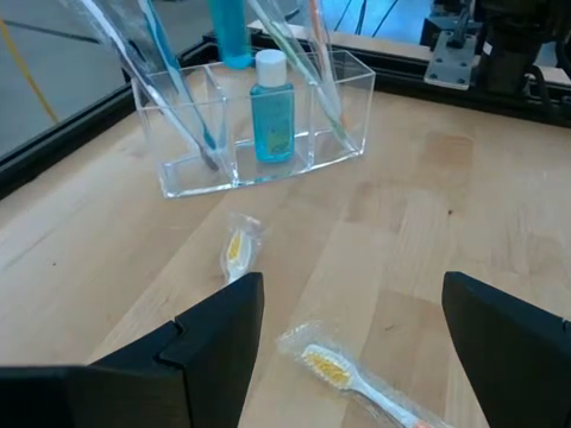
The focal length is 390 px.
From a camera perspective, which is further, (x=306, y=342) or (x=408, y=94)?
(x=408, y=94)

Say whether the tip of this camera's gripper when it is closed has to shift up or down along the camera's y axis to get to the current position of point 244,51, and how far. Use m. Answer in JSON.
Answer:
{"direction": "up", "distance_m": 0.129}

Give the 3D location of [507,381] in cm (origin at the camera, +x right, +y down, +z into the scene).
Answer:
(4.5, 3.4, 7.3)

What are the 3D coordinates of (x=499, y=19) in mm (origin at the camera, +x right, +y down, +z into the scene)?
(220, -201, 380)

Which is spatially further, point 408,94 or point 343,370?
point 408,94

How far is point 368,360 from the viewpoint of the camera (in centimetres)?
21.2

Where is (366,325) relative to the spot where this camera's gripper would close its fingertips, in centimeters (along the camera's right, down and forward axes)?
(3.1, 4.7, 12.0)

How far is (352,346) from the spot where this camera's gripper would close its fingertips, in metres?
0.125

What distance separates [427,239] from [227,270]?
0.146 meters

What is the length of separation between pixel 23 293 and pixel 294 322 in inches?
6.75

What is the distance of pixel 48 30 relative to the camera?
3.194 metres

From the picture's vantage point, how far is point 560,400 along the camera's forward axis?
2.31 inches

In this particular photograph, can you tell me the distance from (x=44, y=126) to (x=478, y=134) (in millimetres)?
2275

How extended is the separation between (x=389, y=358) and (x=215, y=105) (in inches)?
8.17

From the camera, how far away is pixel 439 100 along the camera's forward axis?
0.433 m

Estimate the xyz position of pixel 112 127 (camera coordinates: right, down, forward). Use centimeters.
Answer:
(-17.2, -8.6, 40.0)

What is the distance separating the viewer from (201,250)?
0.907 feet

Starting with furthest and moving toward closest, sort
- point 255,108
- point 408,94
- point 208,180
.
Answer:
point 408,94
point 208,180
point 255,108

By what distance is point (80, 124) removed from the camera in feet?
1.220

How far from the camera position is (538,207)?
0.990 feet

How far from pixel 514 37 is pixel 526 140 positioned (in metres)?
0.109

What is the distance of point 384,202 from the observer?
30.9 centimetres

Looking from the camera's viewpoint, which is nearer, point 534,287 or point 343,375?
point 343,375

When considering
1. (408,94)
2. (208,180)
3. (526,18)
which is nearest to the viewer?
(208,180)

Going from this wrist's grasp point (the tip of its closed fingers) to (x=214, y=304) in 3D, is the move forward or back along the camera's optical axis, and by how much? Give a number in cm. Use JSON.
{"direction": "back", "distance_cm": 2.4}

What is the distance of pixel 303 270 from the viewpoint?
0.854 ft

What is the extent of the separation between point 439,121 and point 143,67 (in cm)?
29.4
